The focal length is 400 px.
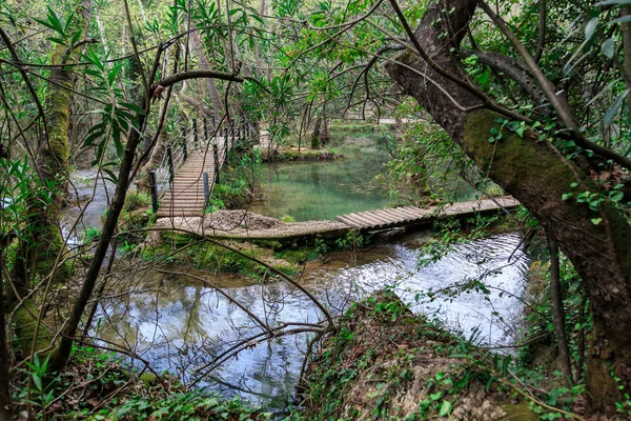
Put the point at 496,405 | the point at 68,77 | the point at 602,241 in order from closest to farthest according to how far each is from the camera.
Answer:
the point at 602,241 → the point at 496,405 → the point at 68,77

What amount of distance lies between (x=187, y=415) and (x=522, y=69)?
2847 millimetres

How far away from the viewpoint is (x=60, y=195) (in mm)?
3805

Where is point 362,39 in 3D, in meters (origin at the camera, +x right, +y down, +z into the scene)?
(0.36, -1.31, 3.10)

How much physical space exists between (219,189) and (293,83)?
7.34 metres

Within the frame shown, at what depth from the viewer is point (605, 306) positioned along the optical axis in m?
1.64

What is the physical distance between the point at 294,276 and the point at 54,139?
3779 millimetres

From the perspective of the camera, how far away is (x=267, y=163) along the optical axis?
55.9 feet

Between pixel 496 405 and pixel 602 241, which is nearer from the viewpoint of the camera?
pixel 602 241

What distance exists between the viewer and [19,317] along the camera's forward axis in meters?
3.07

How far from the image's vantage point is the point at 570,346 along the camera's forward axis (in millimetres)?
2574

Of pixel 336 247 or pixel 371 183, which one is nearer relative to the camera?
pixel 336 247

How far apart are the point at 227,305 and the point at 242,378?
5.22 feet

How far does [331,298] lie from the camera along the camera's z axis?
579 centimetres

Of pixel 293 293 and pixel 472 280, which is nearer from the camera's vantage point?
pixel 472 280

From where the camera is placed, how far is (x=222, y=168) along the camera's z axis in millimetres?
11133

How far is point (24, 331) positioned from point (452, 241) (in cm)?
364

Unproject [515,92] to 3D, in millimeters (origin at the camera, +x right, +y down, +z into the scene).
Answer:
(1464, -865, 2955)

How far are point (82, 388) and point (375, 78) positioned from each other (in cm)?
409

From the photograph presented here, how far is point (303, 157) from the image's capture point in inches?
707

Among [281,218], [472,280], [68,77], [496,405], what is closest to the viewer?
[496,405]

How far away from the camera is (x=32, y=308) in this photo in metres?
3.12

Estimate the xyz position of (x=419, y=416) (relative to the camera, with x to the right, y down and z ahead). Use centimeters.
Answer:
(54, 107, 211)
